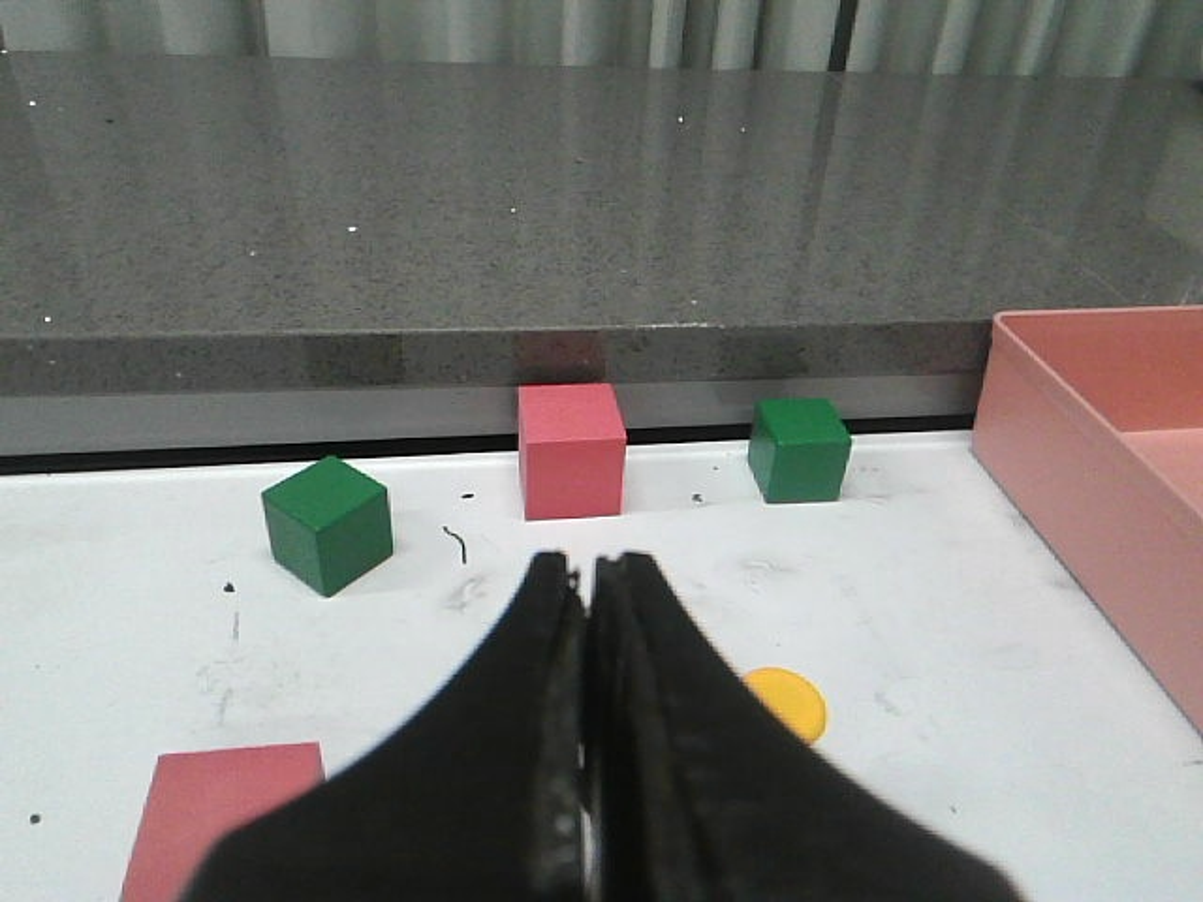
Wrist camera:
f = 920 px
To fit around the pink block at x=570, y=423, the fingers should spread 6.2cm.
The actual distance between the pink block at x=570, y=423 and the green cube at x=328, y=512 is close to 14.7cm.
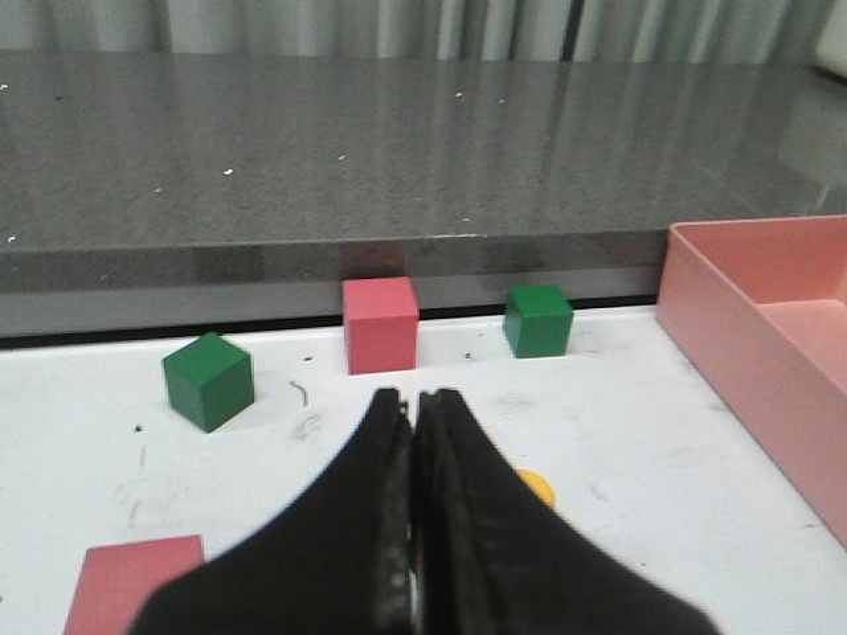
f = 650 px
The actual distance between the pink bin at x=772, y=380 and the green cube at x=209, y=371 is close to 42.1cm.
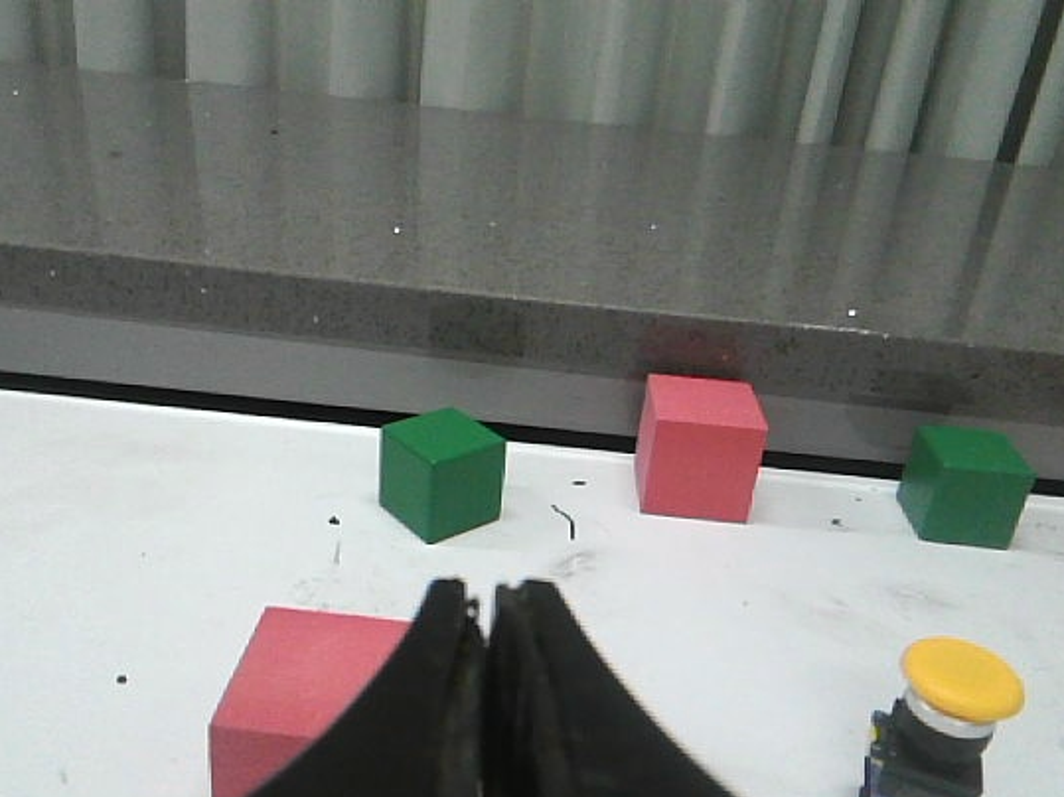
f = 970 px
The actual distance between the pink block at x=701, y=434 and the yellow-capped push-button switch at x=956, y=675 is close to 21.4cm.
